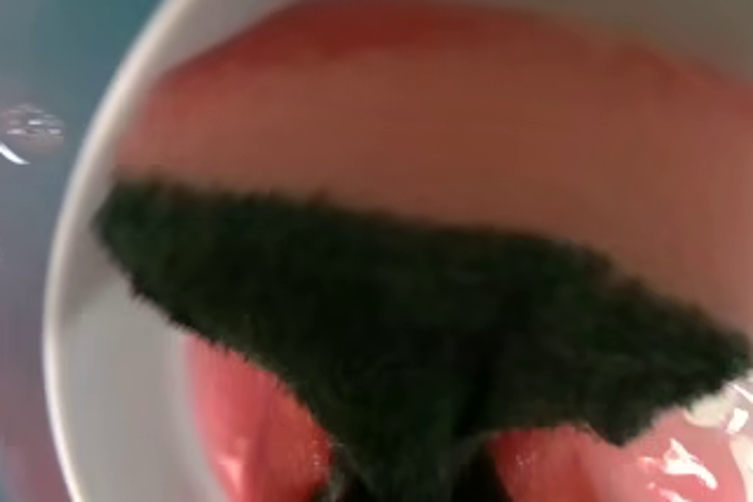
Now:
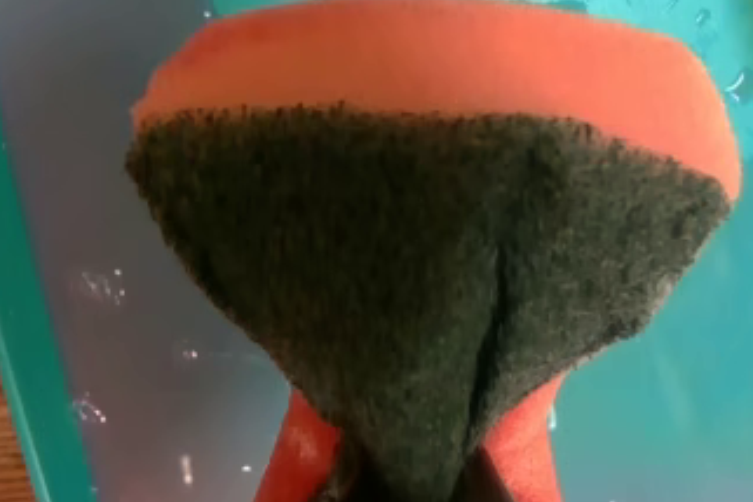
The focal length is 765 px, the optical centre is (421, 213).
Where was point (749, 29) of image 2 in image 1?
out of view
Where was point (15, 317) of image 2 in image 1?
out of view
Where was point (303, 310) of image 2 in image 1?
on the gripper
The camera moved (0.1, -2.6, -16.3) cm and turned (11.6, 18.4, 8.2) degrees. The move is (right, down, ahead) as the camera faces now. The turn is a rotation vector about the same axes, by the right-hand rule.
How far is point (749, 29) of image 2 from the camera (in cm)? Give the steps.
In image 1: out of view, so can't triangulate
Estimated depth ≈ 23.1 cm
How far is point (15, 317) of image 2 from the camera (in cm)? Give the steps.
In image 1: out of view, so can't triangulate
Estimated depth ≈ 21.9 cm
